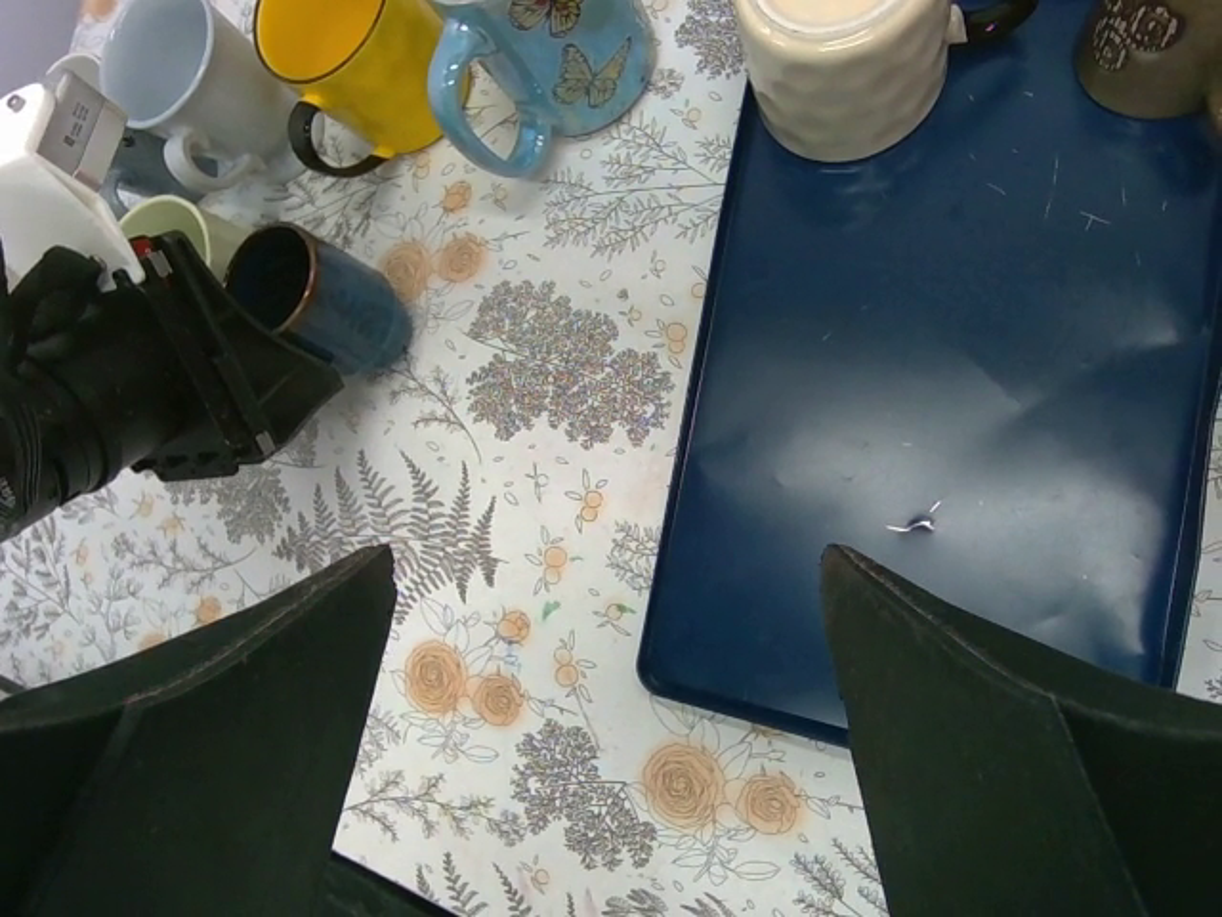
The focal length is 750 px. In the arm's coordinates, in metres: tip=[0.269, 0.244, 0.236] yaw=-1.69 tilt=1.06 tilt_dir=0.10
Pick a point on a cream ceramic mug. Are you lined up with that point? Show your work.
Cream ceramic mug: pixel (846, 75)
Where the gripper would land if lowered vertically: (781, 571)
Offset right in the picture ~ 0.045 m
Offset up in the picture ~ 0.194 m
Picture right, in the arm's axes = (cos(yaw), sin(yaw)) = (cos(-1.69), sin(-1.69)) = (-0.119, -0.993)
Picture up, in the arm's axes = (-sin(yaw), cos(yaw)) = (0.993, -0.119)
Move = offset right * picture right + offset up * picture up = 0.045 * (-0.119, -0.993) + 0.194 * (0.993, -0.119) = (0.187, -0.068) m
New position = tip + move = (0.269, 0.244) + (0.187, -0.068) = (0.456, 0.176) m
Length of the move = sqrt(0.187**2 + (-0.068)**2) = 0.199 m
Lined up (within 0.02 m)? 0.199 >= 0.02, so no
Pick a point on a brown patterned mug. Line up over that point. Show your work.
Brown patterned mug: pixel (1148, 52)
Where the gripper would land if lowered vertically: (781, 571)
Offset right in the picture ~ 0.154 m
Offset up in the picture ~ 0.196 m
Picture right, in the arm's axes = (cos(yaw), sin(yaw)) = (cos(-1.69), sin(-1.69)) = (-0.119, -0.993)
Picture up, in the arm's axes = (-sin(yaw), cos(yaw)) = (0.993, -0.119)
Move = offset right * picture right + offset up * picture up = 0.154 * (-0.119, -0.993) + 0.196 * (0.993, -0.119) = (0.176, -0.176) m
New position = tip + move = (0.269, 0.244) + (0.176, -0.176) = (0.445, 0.068) m
Length of the move = sqrt(0.176**2 + (-0.176)**2) = 0.249 m
Already lined up (within 0.02 m)? 0.249 >= 0.02, so no
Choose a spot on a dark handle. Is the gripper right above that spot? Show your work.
Dark handle: pixel (302, 115)
Where the gripper would land if lowered vertically: (781, 571)
Offset right in the picture ~ -0.225 m
Offset up in the picture ~ 0.235 m
Picture right, in the arm's axes = (cos(yaw), sin(yaw)) = (cos(-1.69), sin(-1.69)) = (-0.119, -0.993)
Picture up, in the arm's axes = (-sin(yaw), cos(yaw)) = (0.993, -0.119)
Move = offset right * picture right + offset up * picture up = -0.225 * (-0.119, -0.993) + 0.235 * (0.993, -0.119) = (0.260, 0.195) m
New position = tip + move = (0.269, 0.244) + (0.260, 0.195) = (0.529, 0.439) m
Length of the move = sqrt(0.260**2 + 0.195**2) = 0.325 m
Lined up (within 0.02 m)? 0.325 >= 0.02, so no
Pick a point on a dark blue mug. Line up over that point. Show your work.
Dark blue mug: pixel (354, 323)
Where the gripper would land if lowered vertically: (781, 571)
Offset right in the picture ~ -0.202 m
Offset up in the picture ~ 0.126 m
Picture right, in the arm's axes = (cos(yaw), sin(yaw)) = (cos(-1.69), sin(-1.69)) = (-0.119, -0.993)
Picture up, in the arm's axes = (-sin(yaw), cos(yaw)) = (0.993, -0.119)
Move = offset right * picture right + offset up * picture up = -0.202 * (-0.119, -0.993) + 0.126 * (0.993, -0.119) = (0.149, 0.186) m
New position = tip + move = (0.269, 0.244) + (0.149, 0.186) = (0.418, 0.430) m
Length of the move = sqrt(0.149**2 + 0.186**2) = 0.238 m
Already lined up (within 0.02 m)? 0.238 >= 0.02, so no
